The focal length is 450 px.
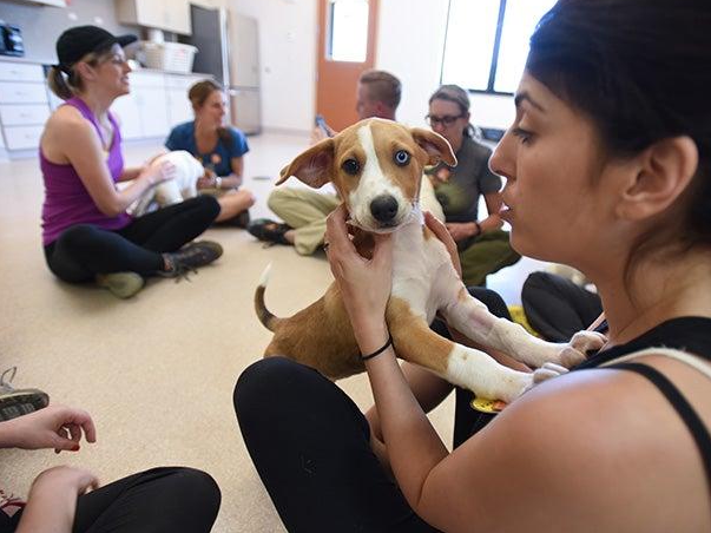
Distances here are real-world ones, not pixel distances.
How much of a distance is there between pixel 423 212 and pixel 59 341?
1.78 metres

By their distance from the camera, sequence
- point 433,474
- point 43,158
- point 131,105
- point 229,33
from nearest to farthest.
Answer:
point 433,474 → point 43,158 → point 131,105 → point 229,33

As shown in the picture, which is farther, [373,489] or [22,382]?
[22,382]

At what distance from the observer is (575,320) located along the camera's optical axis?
2.03 metres

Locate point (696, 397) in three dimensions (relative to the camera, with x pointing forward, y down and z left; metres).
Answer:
(0.43, 0.13, -0.34)

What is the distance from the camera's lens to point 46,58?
6.65m

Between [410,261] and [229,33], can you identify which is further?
[229,33]

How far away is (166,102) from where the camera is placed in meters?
7.99

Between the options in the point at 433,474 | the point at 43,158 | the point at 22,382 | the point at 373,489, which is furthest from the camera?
the point at 43,158

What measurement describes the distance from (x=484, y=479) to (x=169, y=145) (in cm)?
415

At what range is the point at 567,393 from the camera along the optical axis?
474mm

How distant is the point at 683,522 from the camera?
43 centimetres

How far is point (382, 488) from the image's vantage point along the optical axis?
33.7 inches

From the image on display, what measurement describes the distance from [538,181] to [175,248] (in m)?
2.77

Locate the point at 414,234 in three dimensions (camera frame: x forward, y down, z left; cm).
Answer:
(129, -9, -17)

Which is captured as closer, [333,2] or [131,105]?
[131,105]

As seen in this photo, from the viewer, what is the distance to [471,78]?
349 inches

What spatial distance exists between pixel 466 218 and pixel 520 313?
0.75 meters

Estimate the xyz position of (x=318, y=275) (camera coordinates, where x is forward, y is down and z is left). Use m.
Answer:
(3.03, 0.06, 0.24)

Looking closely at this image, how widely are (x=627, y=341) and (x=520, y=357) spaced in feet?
1.89

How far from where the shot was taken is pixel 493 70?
8.60 metres

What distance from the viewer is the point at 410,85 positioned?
907cm

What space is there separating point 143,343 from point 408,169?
62.2 inches
